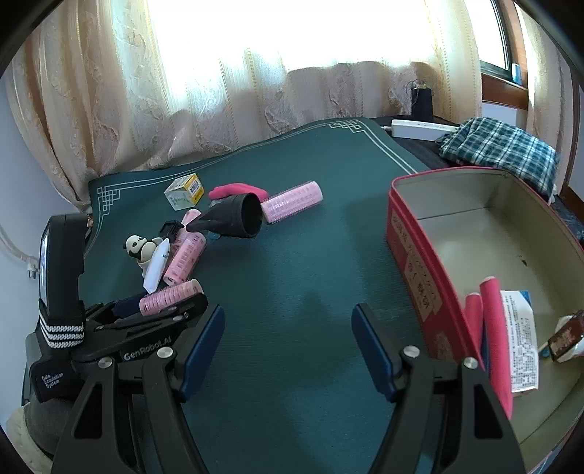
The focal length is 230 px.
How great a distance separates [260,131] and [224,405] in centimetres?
53.5

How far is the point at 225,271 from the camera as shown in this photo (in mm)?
234

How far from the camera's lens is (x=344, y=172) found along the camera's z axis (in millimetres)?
313

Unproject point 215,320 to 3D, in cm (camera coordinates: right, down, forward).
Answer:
(-3.4, 3.4, 9.9)

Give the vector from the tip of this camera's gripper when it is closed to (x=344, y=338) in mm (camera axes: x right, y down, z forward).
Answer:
(41, 30, 25)

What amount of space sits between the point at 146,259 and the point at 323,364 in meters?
0.250

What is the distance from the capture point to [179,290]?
19.4cm

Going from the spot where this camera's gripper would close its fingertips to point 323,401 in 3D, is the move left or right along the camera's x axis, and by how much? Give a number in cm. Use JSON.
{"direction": "right", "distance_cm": 2.3}

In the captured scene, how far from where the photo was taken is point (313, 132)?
0.444 meters

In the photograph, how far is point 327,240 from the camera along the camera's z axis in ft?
0.743

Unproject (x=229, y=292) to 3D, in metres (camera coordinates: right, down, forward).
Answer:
(-0.057, 0.043, 0.212)

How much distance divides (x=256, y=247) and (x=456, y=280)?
0.206m

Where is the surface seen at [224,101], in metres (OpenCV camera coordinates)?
(-0.138, -0.323, 0.397)

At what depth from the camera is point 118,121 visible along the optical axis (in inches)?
14.35

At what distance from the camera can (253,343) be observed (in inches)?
6.66

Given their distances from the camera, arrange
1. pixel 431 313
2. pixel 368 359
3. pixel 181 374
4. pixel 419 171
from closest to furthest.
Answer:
1. pixel 181 374
2. pixel 368 359
3. pixel 431 313
4. pixel 419 171

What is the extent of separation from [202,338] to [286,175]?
308mm

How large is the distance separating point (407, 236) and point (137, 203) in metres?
0.578

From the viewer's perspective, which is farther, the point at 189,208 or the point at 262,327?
the point at 189,208

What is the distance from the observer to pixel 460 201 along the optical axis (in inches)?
7.45

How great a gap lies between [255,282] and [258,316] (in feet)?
0.123

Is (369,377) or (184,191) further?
(184,191)

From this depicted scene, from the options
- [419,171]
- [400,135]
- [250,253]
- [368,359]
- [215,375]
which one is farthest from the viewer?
[400,135]

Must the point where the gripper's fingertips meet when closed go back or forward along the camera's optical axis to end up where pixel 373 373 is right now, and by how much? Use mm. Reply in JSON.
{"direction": "back", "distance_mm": 52}

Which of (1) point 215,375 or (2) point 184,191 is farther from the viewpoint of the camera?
(2) point 184,191

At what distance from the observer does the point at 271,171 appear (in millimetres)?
374

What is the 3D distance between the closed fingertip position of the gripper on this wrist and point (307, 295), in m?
0.061
